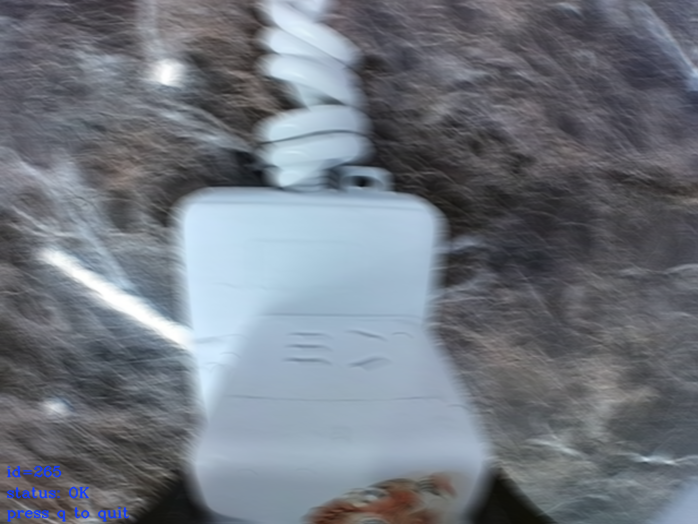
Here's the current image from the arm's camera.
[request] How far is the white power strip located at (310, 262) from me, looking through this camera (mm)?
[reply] Approx. 104 millimeters
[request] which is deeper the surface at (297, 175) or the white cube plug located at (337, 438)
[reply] The surface at (297, 175)
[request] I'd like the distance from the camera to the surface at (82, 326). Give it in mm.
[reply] Approx. 142 millimeters
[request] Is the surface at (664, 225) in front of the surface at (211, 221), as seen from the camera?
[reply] No
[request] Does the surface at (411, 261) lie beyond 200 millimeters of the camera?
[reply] No
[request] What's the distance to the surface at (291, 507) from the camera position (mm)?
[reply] Approx. 58 millimeters
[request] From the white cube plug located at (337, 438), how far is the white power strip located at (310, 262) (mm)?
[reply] Approx. 55 millimeters
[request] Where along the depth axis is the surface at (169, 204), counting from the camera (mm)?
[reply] Approx. 129 millimeters
